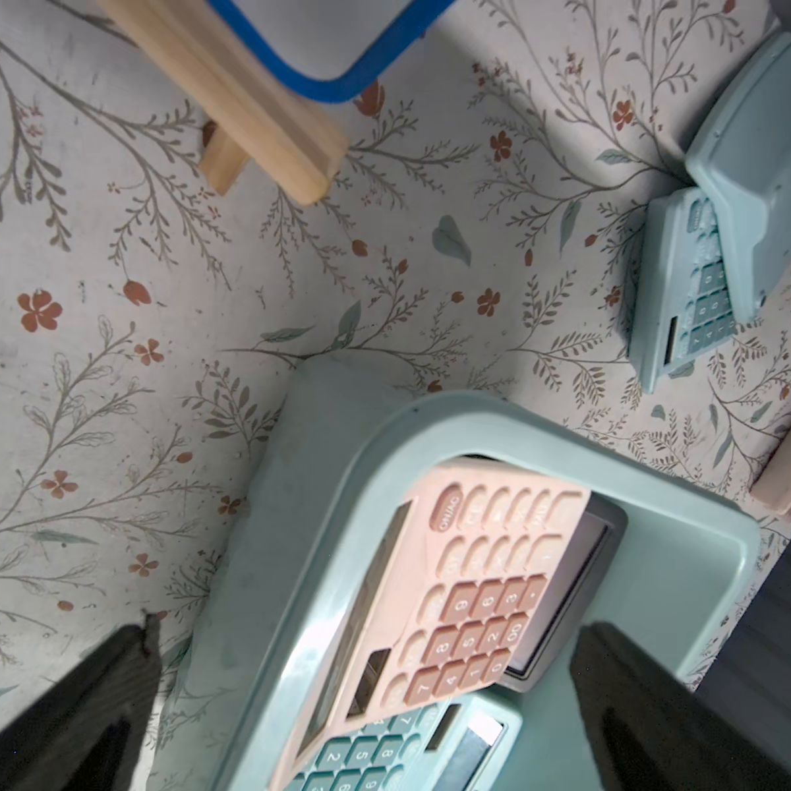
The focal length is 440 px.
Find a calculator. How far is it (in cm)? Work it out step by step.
Position in the image: (683, 320)
Edges: (657, 198), (686, 363)
Size in pixels = √((686 - 657)² + (363 - 198)²) = 168 px
Physical size ≈ 11.8 cm
Distance = focal length · physical size / size in pixels = 440 · 11.8 / 168 = 30.9 cm
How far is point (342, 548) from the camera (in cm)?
10.7
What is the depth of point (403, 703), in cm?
19.5
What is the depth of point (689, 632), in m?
0.208
